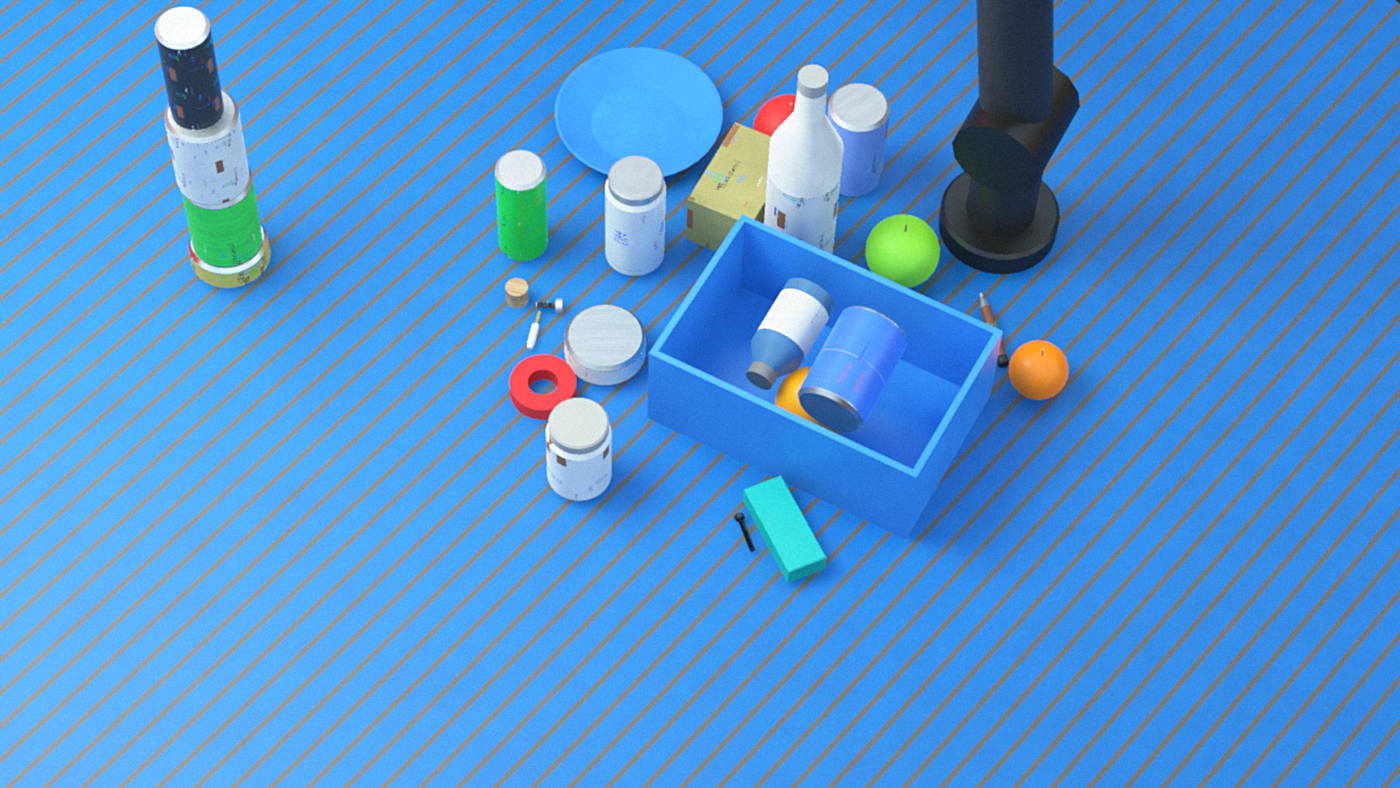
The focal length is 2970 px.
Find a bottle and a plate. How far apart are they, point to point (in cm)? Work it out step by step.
Bottle: pixel (788, 331), depth ≈ 301.2 cm
Plate: pixel (638, 110), depth ≈ 330.0 cm
Gap across the image ≈ 29.8 cm
Depth gap = 330.0 − 301.2 = 28.8 cm
Distance = √(gap across the image² + depth gap²) = √(29.8² + 28.8²) = 41.4 cm
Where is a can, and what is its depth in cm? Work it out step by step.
Position in the image: (210, 157)
Opposite edges: (172, 156), (243, 142)
Size in pixels = √((243 − 172)² + (156 − 142)²) = 72 px
True size ≈ 7.2 cm
Depth = focal length × true size ÷ size in pixels = 2970 × 7.2 ÷ 72 = 297.0 cm
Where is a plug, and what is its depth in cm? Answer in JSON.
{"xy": [533, 332], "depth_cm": 312.8}
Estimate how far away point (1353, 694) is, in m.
2.927
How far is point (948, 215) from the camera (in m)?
3.193
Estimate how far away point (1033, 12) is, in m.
2.896
